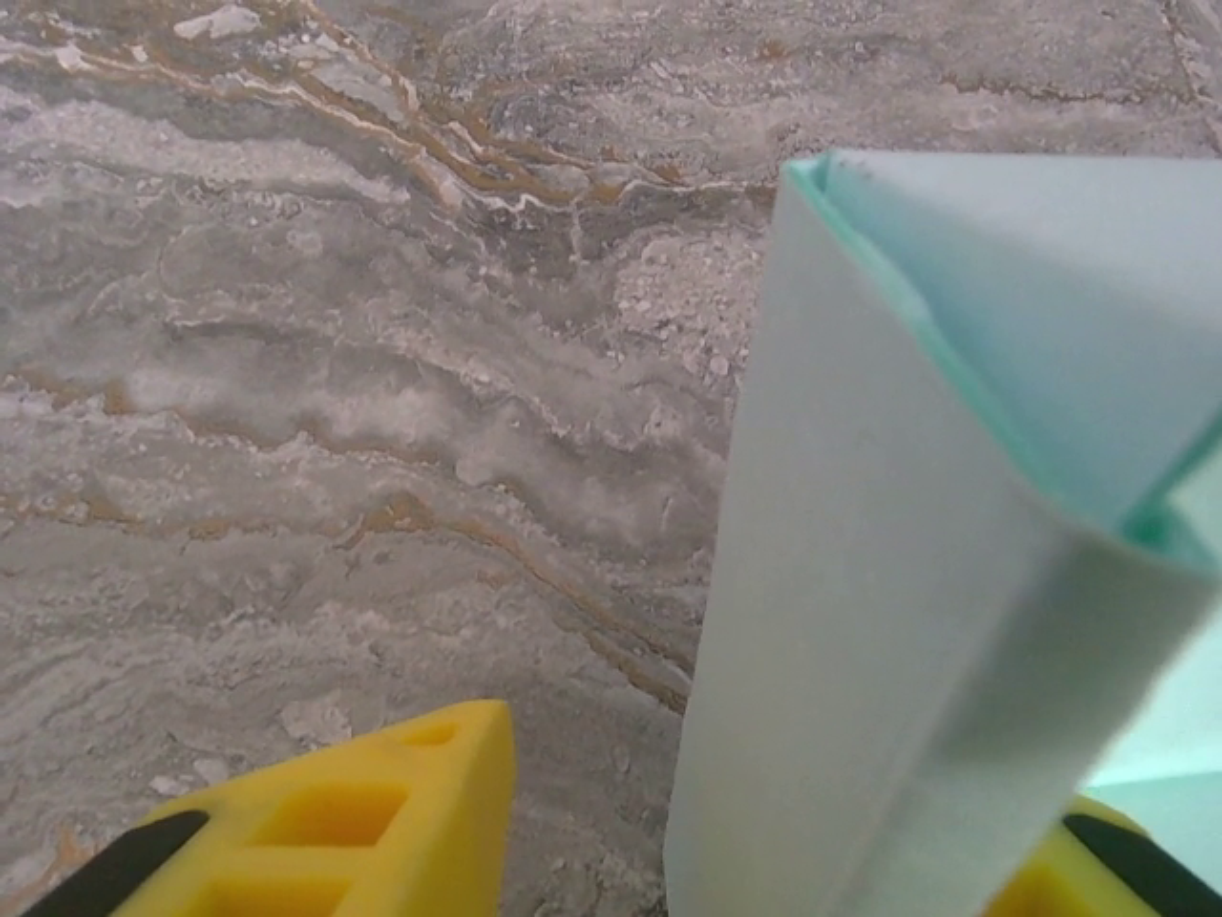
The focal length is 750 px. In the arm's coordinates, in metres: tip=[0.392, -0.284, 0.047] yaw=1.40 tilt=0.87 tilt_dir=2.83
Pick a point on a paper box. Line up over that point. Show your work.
Paper box: at (898, 574)
Going straight down, the gripper lands at: (602, 750)
Error right in the picture ~ 0.010 m
Error up in the picture ~ 0.009 m
Picture right, in the arm's axes = (cos(yaw), sin(yaw)) = (cos(1.40), sin(1.40)) = (0.170, 0.985)
Picture up, in the arm's axes = (-sin(yaw), cos(yaw)) = (-0.985, 0.170)
Move = error right * picture right + error up * picture up = 0.010 * (0.170, 0.985) + 0.009 * (-0.985, 0.170) = (-0.007, 0.011) m
New position = tip + move = (0.392, -0.284) + (-0.007, 0.011) = (0.385, -0.273) m
Distance to move = sqrt((-0.007)**2 + 0.011**2) = 0.013 m
Lined up before the move (within 0.02 m)? 0.013 < 0.02, so yes
